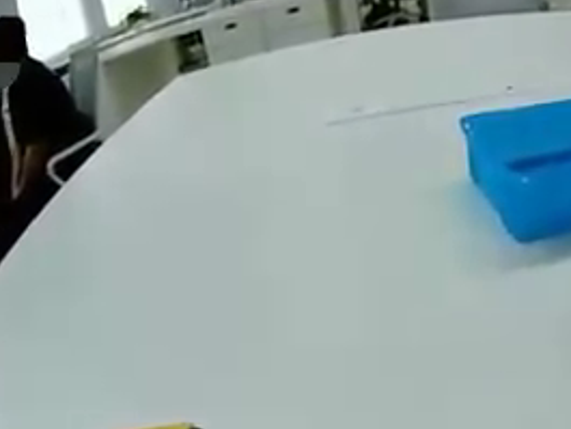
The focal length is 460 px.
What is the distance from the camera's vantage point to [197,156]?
22.82 inches

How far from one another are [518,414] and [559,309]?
0.246 feet

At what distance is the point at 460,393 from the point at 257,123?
48.0cm

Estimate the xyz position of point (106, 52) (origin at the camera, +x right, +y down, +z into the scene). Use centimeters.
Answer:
(-128.7, -104.1, 280.7)

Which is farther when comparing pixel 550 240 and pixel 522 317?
pixel 550 240

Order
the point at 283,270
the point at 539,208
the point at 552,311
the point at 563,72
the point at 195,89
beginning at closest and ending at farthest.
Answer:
the point at 552,311 → the point at 539,208 → the point at 283,270 → the point at 563,72 → the point at 195,89

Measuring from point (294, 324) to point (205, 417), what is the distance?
82 mm

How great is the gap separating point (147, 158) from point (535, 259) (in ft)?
1.735

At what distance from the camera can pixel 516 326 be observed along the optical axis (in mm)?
223

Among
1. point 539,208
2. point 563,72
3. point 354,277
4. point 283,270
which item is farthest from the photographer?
point 563,72

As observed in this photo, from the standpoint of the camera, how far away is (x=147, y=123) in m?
0.796

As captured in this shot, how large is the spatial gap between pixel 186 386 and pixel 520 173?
30.2 cm

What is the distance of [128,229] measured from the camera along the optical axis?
0.465 metres

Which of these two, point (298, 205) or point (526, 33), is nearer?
point (298, 205)

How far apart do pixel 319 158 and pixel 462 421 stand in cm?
32.6

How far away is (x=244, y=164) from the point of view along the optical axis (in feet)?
1.681

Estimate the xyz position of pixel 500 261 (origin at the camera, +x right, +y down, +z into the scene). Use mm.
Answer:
(138, 32, 268)

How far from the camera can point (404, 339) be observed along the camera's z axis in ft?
0.800

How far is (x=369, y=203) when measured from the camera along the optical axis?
372 mm

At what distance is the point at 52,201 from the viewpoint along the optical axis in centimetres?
61.9

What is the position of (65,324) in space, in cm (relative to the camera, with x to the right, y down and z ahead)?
(-19.9, 9.1, 35.8)

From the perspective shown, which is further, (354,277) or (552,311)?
(354,277)

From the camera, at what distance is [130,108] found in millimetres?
3101
